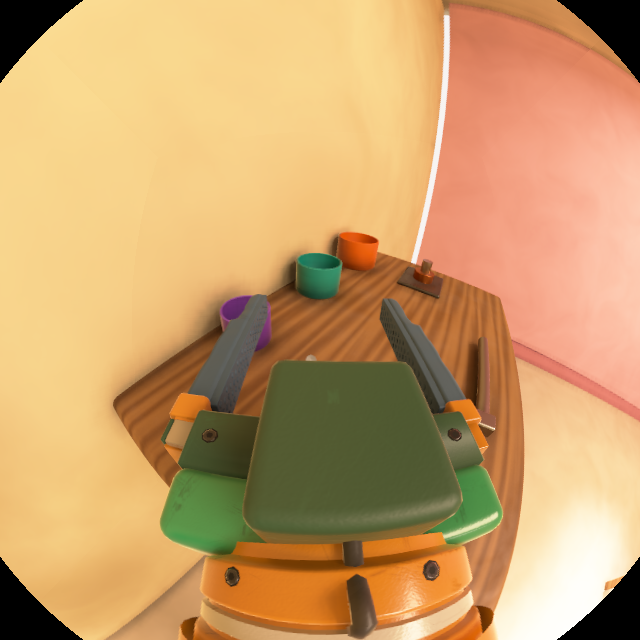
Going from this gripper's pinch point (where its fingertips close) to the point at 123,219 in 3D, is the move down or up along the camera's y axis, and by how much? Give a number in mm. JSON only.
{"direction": "up", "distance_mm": 75}

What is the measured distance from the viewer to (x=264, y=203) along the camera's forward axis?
0.930ft

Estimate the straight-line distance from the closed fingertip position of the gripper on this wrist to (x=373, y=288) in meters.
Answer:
0.276

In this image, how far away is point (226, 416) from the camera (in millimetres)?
60

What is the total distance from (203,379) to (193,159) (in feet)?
0.694

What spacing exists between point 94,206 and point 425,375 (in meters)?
0.249

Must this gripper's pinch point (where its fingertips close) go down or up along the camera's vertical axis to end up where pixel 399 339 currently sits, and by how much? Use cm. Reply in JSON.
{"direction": "down", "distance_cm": 2.0}

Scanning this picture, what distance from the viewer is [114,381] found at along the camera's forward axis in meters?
0.178

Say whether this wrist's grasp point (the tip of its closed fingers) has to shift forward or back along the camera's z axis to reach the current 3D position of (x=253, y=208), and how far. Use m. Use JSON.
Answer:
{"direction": "forward", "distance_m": 0.103}

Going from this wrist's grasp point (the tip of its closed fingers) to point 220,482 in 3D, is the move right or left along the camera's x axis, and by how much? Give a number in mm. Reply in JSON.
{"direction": "left", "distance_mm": 26}

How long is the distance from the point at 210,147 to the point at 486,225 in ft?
5.612

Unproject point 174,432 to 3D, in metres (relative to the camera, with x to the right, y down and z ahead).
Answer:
(-0.046, 0.036, 0.061)

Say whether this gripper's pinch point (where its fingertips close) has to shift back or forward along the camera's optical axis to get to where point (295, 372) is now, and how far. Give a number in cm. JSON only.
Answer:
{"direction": "back", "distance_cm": 12.2}

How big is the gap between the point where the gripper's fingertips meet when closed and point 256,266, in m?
0.191

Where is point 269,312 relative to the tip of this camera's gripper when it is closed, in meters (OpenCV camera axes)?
(-0.059, 0.001, 0.091)

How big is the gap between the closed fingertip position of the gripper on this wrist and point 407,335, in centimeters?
6.6

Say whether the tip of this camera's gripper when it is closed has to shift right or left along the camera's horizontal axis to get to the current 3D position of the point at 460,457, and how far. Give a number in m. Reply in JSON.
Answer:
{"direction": "right", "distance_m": 0.034}

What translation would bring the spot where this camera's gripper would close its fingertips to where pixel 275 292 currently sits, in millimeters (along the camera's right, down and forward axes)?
(-75, -35, 213)

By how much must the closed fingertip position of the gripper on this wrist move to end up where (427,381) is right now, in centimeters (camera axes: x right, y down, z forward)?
(4.1, 3.5, -7.8)

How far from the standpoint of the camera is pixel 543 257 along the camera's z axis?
1102mm
